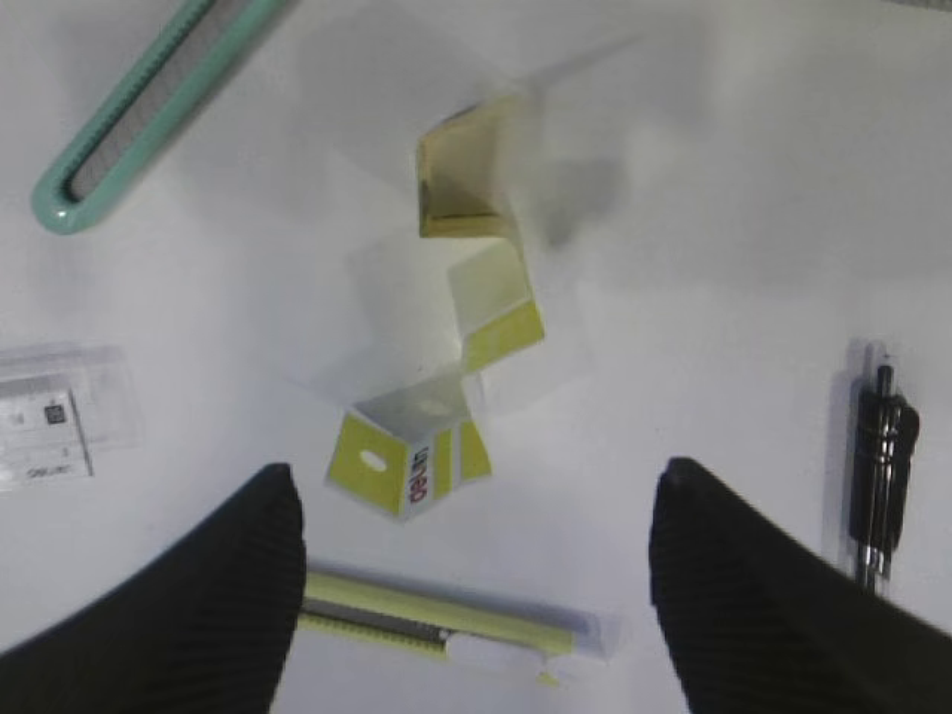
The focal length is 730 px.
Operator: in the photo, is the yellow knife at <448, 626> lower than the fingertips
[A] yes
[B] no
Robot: A
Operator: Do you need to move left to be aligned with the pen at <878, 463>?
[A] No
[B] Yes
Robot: A
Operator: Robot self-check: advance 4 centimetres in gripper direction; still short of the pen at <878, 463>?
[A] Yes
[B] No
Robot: A
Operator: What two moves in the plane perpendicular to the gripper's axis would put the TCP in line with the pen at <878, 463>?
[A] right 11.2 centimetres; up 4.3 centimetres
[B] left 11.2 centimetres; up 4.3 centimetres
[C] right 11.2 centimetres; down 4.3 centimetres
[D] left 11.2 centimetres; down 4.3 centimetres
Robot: C
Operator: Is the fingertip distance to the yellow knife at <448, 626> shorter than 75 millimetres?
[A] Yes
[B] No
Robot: B
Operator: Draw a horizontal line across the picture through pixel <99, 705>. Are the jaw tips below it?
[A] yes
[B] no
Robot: B
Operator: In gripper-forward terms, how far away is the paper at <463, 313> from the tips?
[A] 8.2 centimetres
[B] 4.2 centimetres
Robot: A
